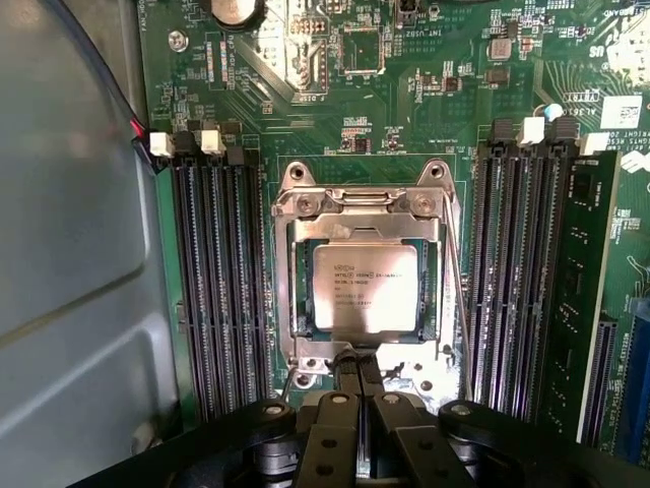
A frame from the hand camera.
Prompt: Let me know the depth of point (161, 275). I need it in inches. Return JSON.
Response: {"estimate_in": 7.1}

Prompt: How far is point (246, 315) from point (161, 275), in inches? Return JSON.
Response: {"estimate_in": 1.7}

Prompt: Depth estimate for point (476, 264), please. I need it in inches. Return JSON.
Response: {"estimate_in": 6.4}

Prompt: Compute the depth of point (623, 141) in camera coordinates. I need it in inches. Return JSON.
Response: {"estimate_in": 5.9}

Prompt: What's the distance to point (246, 315) from the camera position, in inches? Return JSON.
Response: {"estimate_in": 7.1}

